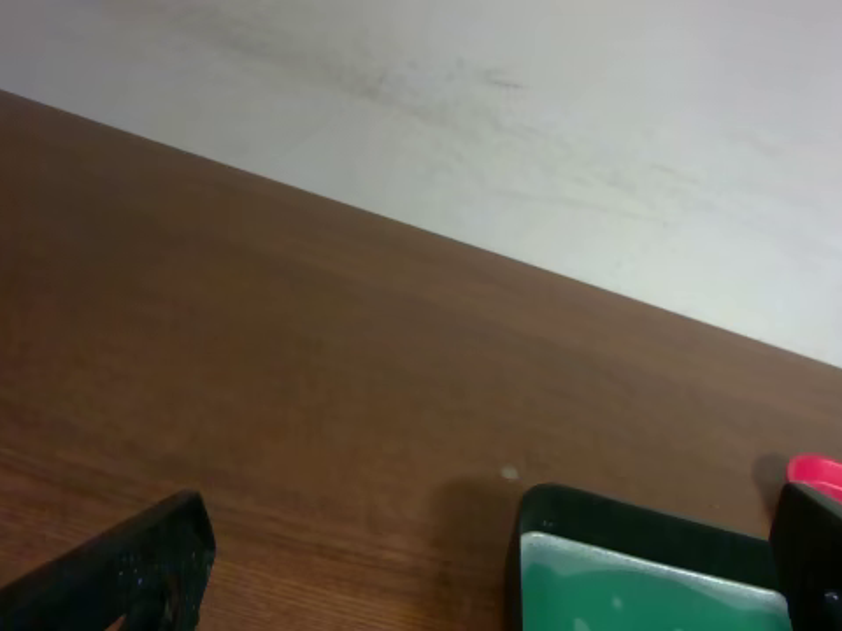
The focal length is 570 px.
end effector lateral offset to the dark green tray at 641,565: right: 3 inches
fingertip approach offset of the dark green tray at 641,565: 6 inches
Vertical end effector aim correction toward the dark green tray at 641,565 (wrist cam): down
